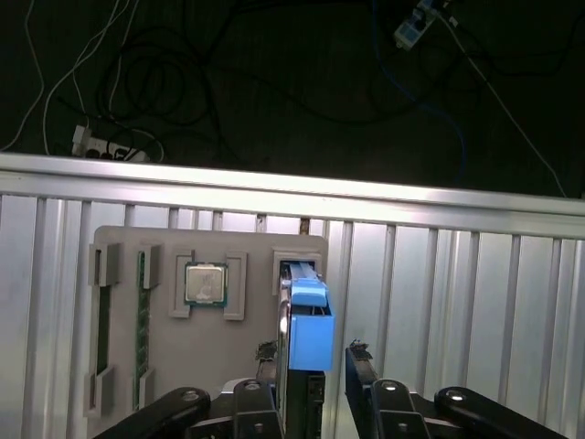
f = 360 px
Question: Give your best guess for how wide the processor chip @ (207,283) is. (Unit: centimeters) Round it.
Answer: 4 cm

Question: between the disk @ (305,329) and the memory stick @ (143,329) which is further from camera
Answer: The memory stick

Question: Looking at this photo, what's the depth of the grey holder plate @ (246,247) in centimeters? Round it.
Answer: 32 cm

